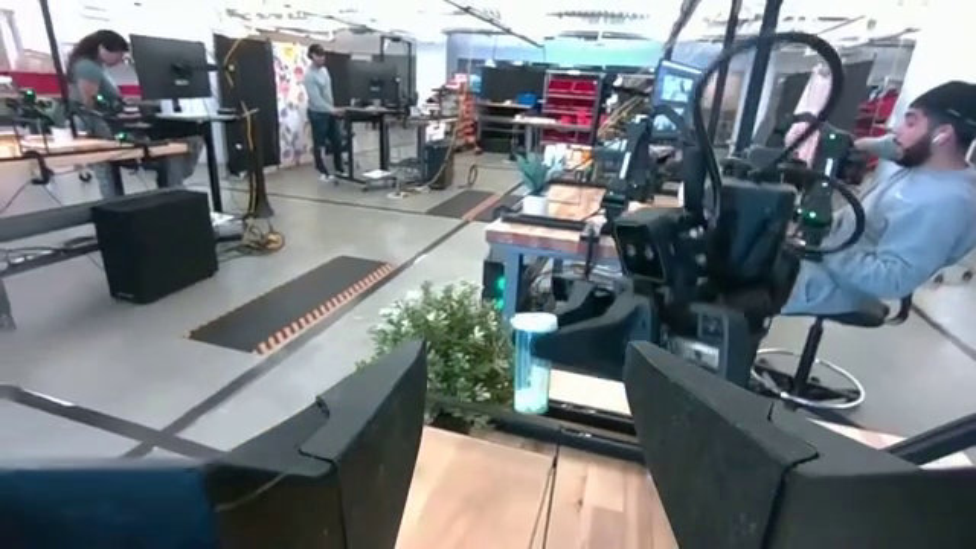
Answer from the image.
> Please check if the fingers are aligned to the white cap at (x=537, y=322) within 1 in.
No
> What advance is still needed to bring the fingertips level with the white cap at (x=537, y=322)? Round it.
7 in
